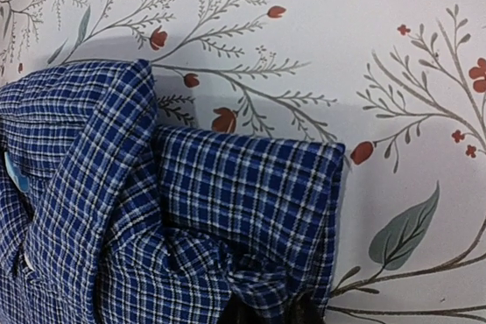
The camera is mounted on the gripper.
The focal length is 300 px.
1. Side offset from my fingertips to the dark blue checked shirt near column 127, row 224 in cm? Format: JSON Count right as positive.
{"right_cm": -4.8}
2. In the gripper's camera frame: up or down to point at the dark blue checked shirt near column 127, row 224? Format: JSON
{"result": "up"}
